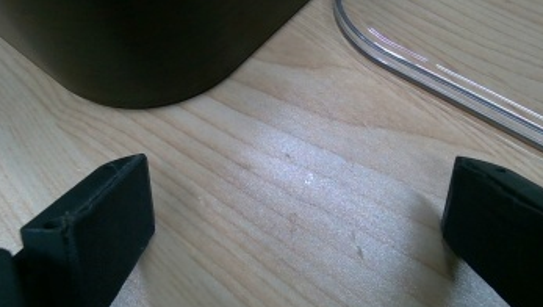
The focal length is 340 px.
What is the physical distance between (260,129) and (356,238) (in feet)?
0.153

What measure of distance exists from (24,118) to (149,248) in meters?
0.067

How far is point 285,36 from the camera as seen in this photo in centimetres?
13.6

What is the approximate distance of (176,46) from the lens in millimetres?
98

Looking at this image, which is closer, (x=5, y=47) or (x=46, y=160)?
(x=46, y=160)

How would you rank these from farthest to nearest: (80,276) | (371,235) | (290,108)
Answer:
(290,108)
(371,235)
(80,276)

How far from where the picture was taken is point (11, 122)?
0.116 m

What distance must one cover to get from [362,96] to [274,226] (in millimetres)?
57

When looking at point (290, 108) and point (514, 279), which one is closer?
point (514, 279)

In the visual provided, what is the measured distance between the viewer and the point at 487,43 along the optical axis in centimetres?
13.5

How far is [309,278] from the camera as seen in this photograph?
3.68 inches

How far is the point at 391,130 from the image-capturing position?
0.381 ft

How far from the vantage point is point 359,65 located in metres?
0.129

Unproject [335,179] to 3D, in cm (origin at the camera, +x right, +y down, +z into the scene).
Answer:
(2.0, 0.8, 10.7)

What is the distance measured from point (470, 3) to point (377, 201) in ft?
0.335

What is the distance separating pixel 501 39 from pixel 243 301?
0.453 ft

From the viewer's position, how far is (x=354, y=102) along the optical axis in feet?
0.398

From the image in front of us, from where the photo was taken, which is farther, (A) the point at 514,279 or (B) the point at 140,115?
(B) the point at 140,115

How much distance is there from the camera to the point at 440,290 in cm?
9.2

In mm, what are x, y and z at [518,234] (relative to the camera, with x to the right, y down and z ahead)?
(46, 15, 63)

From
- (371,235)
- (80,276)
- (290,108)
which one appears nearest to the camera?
(80,276)

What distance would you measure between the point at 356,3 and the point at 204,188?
10.1cm

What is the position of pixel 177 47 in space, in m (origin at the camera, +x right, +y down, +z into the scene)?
(-0.027, -0.031, 0.099)
